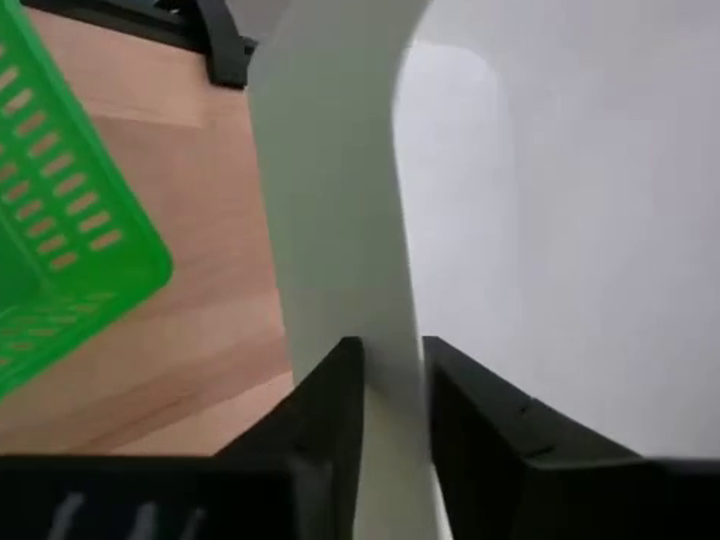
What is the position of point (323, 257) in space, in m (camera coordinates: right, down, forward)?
(-0.009, -0.003, 0.112)

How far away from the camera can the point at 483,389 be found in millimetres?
78

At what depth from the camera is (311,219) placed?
114 mm

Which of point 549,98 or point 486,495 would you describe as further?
point 549,98

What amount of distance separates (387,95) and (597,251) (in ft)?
0.555

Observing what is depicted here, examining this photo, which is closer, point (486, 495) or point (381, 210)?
point (486, 495)

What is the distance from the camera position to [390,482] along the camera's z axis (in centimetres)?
10.2

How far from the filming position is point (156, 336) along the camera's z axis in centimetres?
20.4

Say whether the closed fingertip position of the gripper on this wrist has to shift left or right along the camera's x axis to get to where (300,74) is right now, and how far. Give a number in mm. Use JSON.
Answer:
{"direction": "left", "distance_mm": 20}

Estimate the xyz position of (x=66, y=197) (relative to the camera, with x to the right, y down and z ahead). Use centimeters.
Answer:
(-9.6, -2.4, 15.5)

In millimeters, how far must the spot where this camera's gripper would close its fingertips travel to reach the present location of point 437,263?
74

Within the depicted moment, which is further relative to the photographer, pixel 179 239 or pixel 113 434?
pixel 179 239

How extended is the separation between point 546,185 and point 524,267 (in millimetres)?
38

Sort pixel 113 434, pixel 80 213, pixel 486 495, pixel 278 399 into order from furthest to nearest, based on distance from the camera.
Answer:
1. pixel 278 399
2. pixel 113 434
3. pixel 80 213
4. pixel 486 495

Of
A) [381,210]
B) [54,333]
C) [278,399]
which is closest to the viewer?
[381,210]

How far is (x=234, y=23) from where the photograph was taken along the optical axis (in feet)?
0.938

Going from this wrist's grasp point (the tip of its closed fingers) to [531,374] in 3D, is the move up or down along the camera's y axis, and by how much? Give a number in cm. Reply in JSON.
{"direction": "down", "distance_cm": 2.6}

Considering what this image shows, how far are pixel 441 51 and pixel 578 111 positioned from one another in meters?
0.073

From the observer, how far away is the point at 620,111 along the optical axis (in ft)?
0.720

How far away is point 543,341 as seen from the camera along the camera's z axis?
216 mm

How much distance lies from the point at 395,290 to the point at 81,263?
4.84 inches

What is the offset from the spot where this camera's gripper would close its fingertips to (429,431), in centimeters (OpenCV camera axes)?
(0.7, 1.2, -1.5)

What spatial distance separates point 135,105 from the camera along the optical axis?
0.223 meters

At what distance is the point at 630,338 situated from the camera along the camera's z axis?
0.228 meters

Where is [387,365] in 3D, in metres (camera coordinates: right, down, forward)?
(0.006, 0.019, 0.099)

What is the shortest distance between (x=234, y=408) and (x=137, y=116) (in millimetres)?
144
